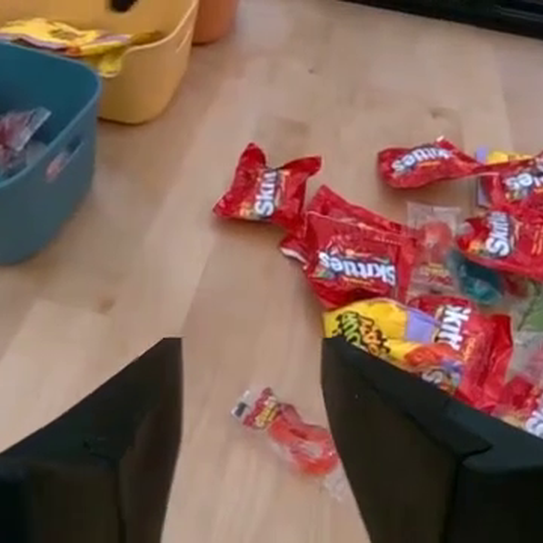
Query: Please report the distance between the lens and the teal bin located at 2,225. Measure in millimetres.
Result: 282
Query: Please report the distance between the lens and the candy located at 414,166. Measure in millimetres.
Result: 388
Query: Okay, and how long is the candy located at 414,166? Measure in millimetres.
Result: 73
